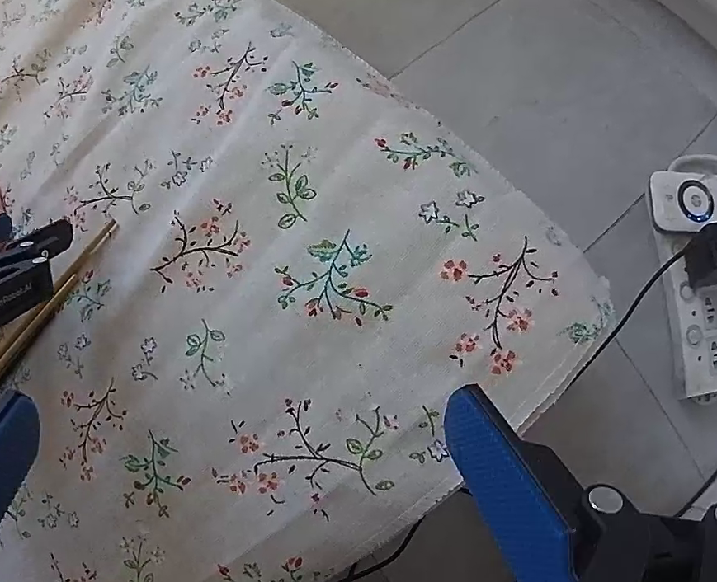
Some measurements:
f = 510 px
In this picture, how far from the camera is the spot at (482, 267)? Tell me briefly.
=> I'd estimate 0.218 meters.
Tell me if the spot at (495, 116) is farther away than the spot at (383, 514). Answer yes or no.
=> yes
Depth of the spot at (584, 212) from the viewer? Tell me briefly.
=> Looks like 0.478 meters.
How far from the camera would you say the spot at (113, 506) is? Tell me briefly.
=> 0.226 meters.
